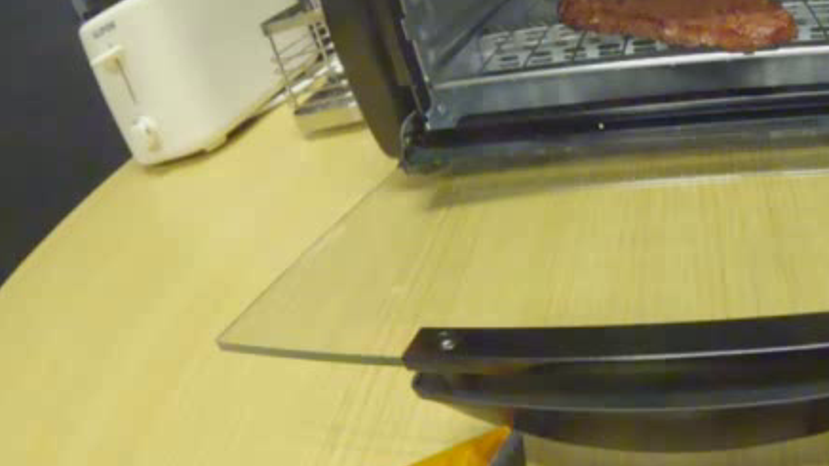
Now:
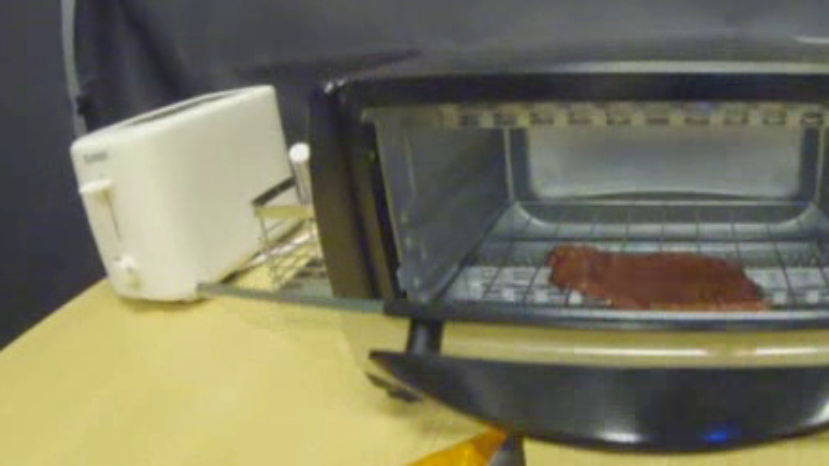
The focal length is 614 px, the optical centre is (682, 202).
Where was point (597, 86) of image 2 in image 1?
out of view
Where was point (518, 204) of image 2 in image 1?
out of view
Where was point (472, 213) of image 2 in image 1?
out of view
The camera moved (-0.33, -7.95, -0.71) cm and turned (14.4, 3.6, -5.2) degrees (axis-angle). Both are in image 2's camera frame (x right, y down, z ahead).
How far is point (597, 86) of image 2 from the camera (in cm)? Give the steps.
Same point in image 1: out of view, so can't triangulate
Depth ≈ 23.2 cm
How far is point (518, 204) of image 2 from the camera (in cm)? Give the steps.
Same point in image 1: out of view, so can't triangulate
Depth ≈ 44.0 cm
